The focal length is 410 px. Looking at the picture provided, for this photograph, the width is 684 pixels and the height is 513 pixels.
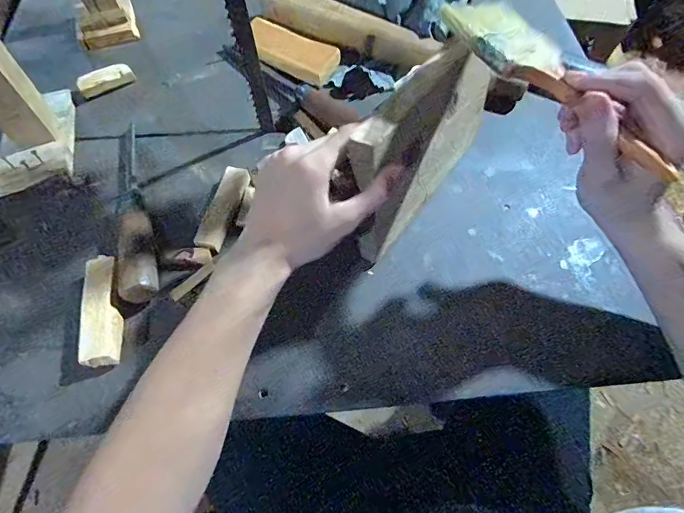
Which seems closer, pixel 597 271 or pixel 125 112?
pixel 597 271

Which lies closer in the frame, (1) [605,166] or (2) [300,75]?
(1) [605,166]

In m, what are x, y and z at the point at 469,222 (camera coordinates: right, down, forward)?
(0.136, -0.037, 0.434)

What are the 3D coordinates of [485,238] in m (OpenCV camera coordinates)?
(0.151, -0.019, 0.427)

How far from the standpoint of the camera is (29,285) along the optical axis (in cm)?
38.9

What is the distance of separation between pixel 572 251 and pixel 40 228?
55.0cm

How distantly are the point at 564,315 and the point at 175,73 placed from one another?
1.777 feet

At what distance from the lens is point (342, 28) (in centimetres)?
53.1

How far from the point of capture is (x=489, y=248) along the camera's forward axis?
0.423 m

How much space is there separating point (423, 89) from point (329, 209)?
0.124 m

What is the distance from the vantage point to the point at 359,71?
50.8cm

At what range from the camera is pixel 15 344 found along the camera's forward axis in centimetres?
36.2

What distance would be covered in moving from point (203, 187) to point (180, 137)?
8.0 cm

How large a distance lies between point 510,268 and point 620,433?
95.3 cm

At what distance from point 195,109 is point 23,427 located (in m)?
0.371

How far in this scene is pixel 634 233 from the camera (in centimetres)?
31.7

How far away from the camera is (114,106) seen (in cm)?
49.1

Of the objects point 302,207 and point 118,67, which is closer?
point 302,207

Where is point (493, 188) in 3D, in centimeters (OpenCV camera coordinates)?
(17.3, -7.7, 46.2)

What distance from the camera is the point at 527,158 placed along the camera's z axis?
471 millimetres

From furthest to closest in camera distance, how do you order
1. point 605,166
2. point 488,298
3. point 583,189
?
point 488,298 > point 583,189 > point 605,166

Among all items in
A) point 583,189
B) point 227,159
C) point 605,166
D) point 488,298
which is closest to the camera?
point 605,166

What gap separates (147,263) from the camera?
375 mm
